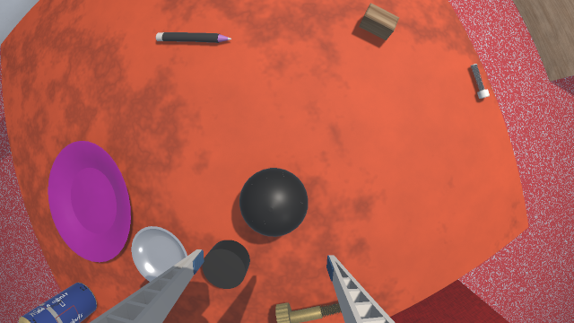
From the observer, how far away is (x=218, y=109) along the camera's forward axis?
0.962ft

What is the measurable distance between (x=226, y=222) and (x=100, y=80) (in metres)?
0.26

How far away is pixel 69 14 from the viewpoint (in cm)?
29.5

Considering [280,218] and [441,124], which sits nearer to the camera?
[280,218]

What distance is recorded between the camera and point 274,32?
0.29 m

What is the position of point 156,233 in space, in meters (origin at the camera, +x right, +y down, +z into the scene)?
(-0.157, 0.087, 0.295)

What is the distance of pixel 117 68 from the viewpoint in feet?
0.97

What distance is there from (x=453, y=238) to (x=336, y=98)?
0.23 metres

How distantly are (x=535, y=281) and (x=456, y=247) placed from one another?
133.4cm

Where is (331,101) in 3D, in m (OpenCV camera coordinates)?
(0.048, -0.065, 0.289)

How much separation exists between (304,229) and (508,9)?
1420 millimetres

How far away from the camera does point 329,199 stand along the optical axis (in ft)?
0.96

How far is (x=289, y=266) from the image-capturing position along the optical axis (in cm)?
29.8

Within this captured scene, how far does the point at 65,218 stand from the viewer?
294mm

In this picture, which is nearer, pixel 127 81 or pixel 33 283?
pixel 127 81

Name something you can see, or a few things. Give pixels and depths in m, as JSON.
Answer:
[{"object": "block", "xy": [378, 21], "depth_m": 0.253}, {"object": "ball", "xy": [273, 202], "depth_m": 0.229}, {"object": "marker", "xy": [191, 37], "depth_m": 0.280}, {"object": "bowl", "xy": [156, 251], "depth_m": 0.299}, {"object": "bolt", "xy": [305, 313], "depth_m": 0.275}, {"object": "cap", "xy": [226, 264], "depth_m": 0.268}]

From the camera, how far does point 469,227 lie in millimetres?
289

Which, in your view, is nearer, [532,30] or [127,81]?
[127,81]
